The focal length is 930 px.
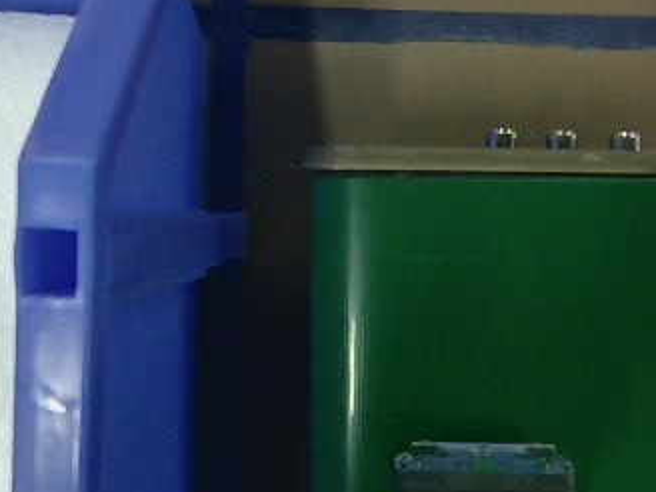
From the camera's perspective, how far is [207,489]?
0.928ft

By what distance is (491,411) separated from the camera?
8.19 inches

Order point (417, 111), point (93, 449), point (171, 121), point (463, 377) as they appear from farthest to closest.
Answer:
point (417, 111)
point (171, 121)
point (463, 377)
point (93, 449)

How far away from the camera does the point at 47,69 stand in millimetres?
254

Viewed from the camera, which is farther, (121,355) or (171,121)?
(171,121)

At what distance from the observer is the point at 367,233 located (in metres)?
0.208

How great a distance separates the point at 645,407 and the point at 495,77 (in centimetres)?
11.2

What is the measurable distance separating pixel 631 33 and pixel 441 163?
0.099 meters

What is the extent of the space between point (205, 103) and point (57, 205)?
0.134m

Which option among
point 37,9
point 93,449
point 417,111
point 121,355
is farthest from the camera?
point 417,111

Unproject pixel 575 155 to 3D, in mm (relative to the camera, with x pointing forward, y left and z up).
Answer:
(206, -56, 21)

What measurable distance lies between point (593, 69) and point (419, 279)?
0.341 feet

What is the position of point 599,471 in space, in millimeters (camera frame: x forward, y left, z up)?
(207, -62, -51)

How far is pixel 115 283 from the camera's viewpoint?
0.508 ft

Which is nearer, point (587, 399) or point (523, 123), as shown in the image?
point (587, 399)

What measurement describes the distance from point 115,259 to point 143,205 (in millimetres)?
38

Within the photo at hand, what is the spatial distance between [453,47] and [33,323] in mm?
168

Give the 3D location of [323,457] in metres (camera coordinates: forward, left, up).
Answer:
(0.214, 0.001, -0.049)

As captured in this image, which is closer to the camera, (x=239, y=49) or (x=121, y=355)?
(x=121, y=355)

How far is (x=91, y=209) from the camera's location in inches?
5.69

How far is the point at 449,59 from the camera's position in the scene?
0.898 feet

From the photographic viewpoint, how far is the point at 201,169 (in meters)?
0.268

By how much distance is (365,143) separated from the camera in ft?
0.908
